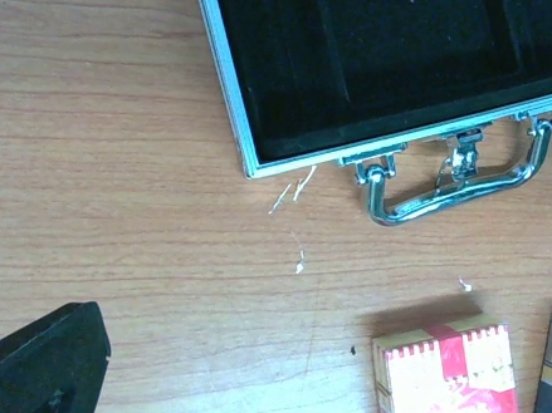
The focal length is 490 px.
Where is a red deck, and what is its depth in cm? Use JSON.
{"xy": [452, 387], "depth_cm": 22.9}
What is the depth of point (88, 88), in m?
0.214
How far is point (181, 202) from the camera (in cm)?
22.1
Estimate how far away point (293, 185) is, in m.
0.236
